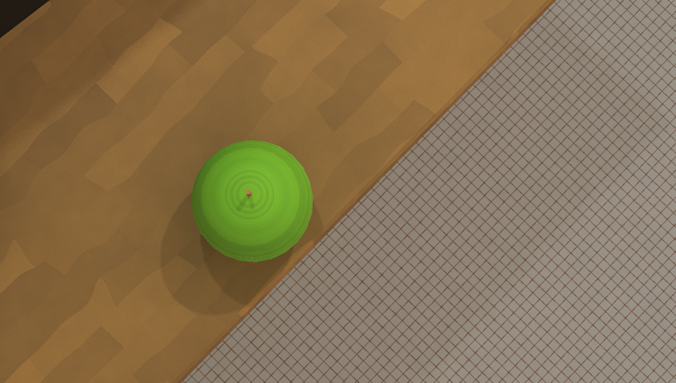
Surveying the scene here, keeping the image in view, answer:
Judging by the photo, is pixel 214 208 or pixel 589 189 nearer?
pixel 214 208

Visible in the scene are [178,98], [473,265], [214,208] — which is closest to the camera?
[214,208]

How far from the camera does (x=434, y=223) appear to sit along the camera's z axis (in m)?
1.719

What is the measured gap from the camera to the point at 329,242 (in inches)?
67.53

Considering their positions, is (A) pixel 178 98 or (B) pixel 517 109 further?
(B) pixel 517 109

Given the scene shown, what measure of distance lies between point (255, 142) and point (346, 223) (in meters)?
0.956

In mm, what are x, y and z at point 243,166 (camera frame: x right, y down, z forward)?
(-49, -13, 749)

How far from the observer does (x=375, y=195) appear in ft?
5.652

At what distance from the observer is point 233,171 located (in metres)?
0.749

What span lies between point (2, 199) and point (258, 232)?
0.158 meters

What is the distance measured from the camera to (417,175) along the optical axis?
172.6 cm

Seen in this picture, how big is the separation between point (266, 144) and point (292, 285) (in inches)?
37.54

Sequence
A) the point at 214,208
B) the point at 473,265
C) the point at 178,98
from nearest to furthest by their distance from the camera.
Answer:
the point at 214,208
the point at 178,98
the point at 473,265

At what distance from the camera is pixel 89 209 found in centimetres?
80.4

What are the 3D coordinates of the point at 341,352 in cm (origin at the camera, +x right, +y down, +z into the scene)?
(0.4, 19.0, 169.9)

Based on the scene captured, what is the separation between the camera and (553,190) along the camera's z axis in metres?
1.725

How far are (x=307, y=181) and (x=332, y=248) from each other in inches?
37.44

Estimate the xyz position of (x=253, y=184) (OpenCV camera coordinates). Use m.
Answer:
(-0.044, -0.004, 0.746)

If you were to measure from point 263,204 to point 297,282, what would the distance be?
969 millimetres

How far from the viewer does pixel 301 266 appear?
171.2cm

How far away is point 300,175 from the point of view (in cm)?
76.2

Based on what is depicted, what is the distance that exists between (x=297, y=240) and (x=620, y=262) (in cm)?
101.3
